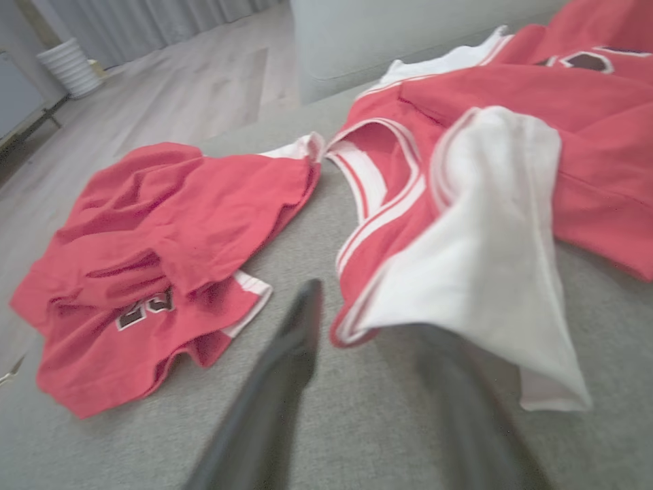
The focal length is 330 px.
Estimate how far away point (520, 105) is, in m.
0.180
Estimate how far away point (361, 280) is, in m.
0.152
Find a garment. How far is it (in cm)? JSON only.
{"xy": [136, 293], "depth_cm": 19.0}
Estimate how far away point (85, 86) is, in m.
2.528
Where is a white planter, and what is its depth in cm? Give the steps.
Position in the image: (64, 58)
Opposite edges: (57, 78), (87, 59)
Size in the image = sqrt((87 - 57)**2 + (78 - 59)**2) = 36 px
Real size ~ 26.7 cm
Distance from the camera = focal length * real size / size in the image = 330 * 26.7 / 36 = 244.8 cm
